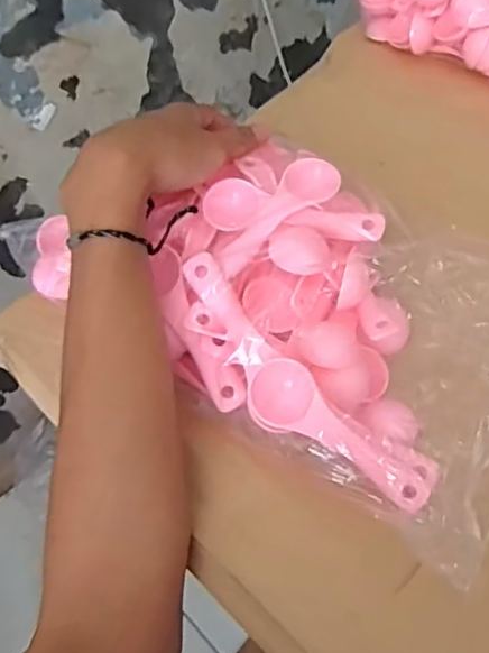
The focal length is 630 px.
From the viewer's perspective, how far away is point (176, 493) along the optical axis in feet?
1.127

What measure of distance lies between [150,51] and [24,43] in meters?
0.201

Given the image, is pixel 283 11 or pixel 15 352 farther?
pixel 283 11

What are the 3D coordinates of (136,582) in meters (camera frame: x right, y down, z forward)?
(-0.053, 0.130, 0.326)

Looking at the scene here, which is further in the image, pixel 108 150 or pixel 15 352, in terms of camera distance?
pixel 15 352

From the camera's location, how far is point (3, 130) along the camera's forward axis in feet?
3.122

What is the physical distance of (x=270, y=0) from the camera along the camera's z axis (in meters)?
1.117

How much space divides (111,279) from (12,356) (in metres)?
0.155

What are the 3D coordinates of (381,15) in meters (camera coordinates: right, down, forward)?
(0.129, -0.286, 0.566)

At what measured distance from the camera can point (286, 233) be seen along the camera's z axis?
375mm

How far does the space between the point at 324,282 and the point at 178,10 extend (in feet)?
2.647

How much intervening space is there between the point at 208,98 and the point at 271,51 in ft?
0.500

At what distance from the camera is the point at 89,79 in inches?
39.02

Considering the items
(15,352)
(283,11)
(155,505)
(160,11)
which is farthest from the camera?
(283,11)

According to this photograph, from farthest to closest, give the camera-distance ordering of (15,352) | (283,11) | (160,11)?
(283,11) → (160,11) → (15,352)

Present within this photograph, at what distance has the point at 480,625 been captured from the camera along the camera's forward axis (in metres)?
0.327

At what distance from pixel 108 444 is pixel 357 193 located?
0.816 ft

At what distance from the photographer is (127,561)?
326 mm

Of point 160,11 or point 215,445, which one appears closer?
point 215,445

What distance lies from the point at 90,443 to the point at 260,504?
9.9cm

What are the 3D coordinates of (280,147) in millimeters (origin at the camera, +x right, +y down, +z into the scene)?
(28, -126, 442)

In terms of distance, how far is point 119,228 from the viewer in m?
0.344

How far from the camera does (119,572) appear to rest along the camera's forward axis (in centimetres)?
32.5
